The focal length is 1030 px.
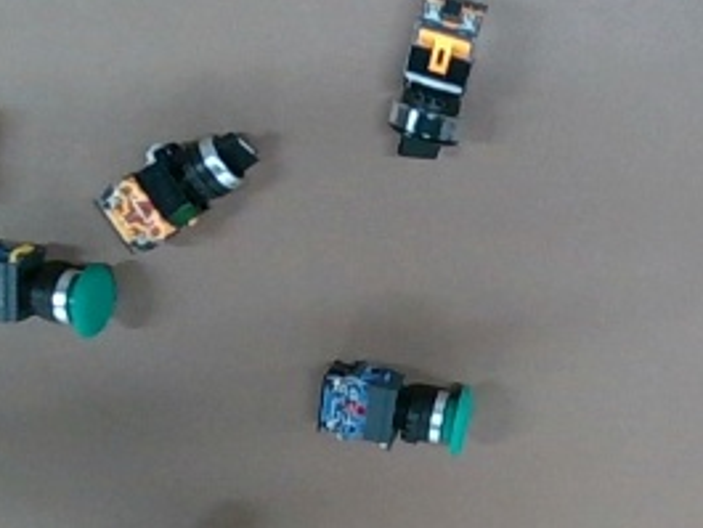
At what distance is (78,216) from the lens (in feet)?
1.885

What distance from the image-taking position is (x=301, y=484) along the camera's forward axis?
1.944 feet

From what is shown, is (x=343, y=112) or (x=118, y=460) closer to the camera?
(x=343, y=112)

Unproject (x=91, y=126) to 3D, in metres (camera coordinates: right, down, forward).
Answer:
(-0.127, -0.066, 0.561)

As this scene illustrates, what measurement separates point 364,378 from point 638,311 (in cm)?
14.9

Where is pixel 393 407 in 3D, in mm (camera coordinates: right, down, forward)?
(22, 76, 543)

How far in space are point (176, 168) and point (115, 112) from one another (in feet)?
0.157

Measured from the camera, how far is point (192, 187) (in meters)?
0.537

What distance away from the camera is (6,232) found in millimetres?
584

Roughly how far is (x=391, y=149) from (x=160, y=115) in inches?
4.57

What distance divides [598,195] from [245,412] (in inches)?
9.00

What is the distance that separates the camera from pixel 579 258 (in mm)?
532

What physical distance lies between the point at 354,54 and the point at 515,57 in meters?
0.079

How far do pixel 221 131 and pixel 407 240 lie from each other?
0.106m

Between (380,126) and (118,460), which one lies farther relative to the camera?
(118,460)

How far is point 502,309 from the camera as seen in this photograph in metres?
0.546

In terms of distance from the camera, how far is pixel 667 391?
0.540 metres

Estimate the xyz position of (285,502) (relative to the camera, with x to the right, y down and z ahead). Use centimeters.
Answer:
(-3.8, 13.8, 59.7)

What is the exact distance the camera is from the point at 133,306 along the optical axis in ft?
1.910

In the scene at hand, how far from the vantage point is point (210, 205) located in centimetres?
56.0
